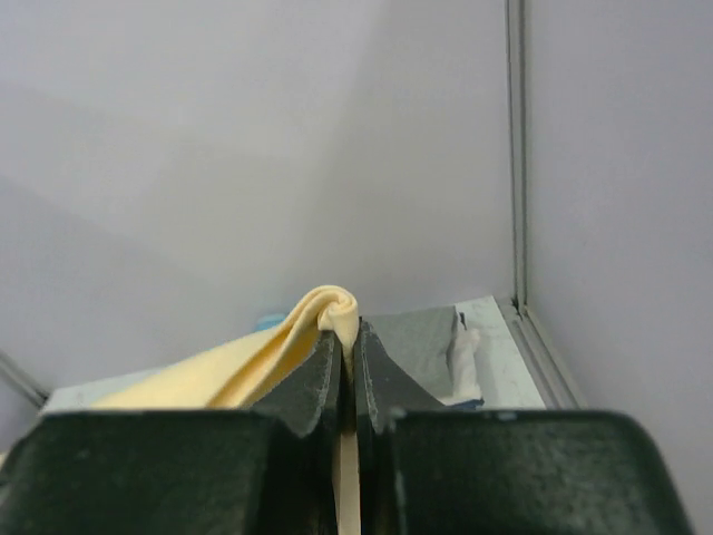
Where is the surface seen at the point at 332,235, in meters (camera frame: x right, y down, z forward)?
(-0.043, -0.065, 0.865)

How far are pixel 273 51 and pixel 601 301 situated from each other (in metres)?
0.610

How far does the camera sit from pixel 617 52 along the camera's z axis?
454 mm

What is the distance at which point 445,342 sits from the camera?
741 millimetres

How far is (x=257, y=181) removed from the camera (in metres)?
0.789

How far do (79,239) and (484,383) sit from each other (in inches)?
32.24

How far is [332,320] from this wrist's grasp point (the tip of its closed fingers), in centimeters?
2.2

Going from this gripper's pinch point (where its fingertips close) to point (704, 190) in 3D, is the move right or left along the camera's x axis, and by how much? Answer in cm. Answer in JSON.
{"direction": "right", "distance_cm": 30.7}

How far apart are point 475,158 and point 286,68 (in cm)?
36.0

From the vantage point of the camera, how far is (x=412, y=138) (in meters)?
0.758

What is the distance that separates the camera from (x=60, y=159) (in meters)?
0.746

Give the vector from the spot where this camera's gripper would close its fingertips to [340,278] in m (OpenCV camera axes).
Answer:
(-0.028, -0.001, 0.779)

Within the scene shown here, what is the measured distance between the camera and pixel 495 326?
908mm

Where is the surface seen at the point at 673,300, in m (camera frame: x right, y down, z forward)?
(0.334, 0.033, 0.451)

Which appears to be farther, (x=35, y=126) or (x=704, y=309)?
(x=35, y=126)

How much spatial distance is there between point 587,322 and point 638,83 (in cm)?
37.1

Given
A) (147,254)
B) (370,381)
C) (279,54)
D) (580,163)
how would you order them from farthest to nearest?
1. (147,254)
2. (279,54)
3. (580,163)
4. (370,381)

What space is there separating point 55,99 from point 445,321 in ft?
2.440

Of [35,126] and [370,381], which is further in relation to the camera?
[35,126]

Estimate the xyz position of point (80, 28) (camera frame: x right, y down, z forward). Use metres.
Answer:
(-0.401, -0.352, 0.632)

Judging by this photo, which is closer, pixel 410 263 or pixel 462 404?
pixel 462 404

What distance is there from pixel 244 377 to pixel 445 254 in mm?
803

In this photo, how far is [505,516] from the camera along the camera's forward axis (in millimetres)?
30

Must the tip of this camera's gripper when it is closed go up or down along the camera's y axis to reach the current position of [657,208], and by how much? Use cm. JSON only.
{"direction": "up", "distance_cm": 8.2}

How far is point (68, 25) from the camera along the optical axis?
0.629 m

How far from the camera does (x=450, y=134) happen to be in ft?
2.481

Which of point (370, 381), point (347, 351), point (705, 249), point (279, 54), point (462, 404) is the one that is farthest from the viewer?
point (462, 404)
